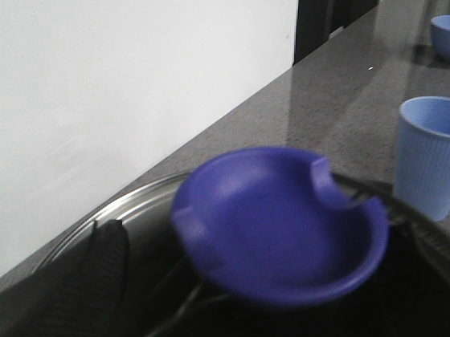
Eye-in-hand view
Measured left/right from the fingertips, the pale blue ribbed cup at (445,141) sits 16 centimetres right.
The forward offset of the pale blue ribbed cup at (445,141) from the gripper's fingertips along the gripper's axis is 22 centimetres.
